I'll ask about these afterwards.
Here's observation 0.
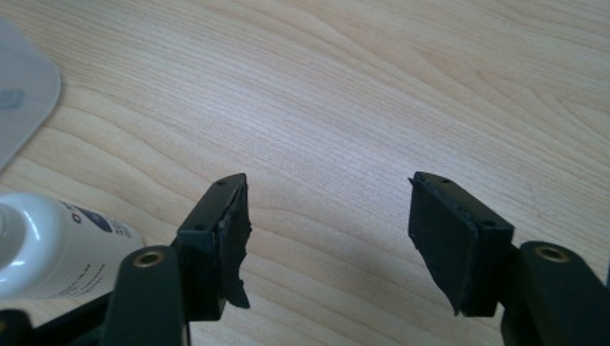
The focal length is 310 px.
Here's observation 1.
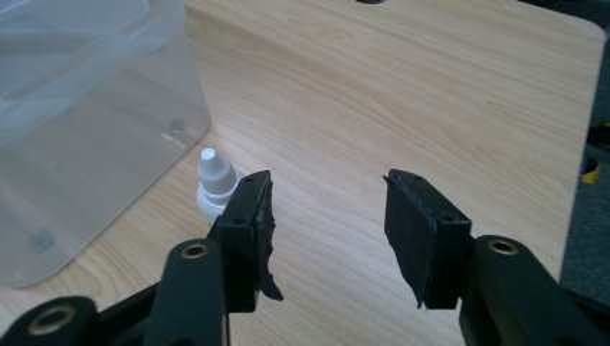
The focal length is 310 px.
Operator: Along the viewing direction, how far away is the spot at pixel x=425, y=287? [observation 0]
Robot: about 12.6 centimeters
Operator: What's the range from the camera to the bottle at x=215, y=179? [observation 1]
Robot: about 14.4 centimeters
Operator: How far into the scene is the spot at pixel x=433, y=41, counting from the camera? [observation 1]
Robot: about 32.4 centimeters
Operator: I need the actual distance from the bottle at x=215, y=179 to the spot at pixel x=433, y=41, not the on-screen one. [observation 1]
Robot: about 28.9 centimeters
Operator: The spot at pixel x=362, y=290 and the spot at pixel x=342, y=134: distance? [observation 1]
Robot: about 12.1 centimeters
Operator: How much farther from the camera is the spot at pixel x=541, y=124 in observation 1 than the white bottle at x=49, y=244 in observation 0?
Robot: 17.6 centimeters
